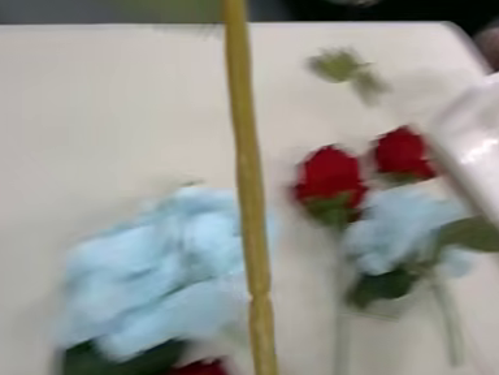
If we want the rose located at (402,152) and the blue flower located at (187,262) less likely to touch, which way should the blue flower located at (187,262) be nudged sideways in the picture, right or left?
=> left
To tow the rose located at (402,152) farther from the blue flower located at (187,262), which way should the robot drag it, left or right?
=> right
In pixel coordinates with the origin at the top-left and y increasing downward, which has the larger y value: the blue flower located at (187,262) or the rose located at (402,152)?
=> the blue flower
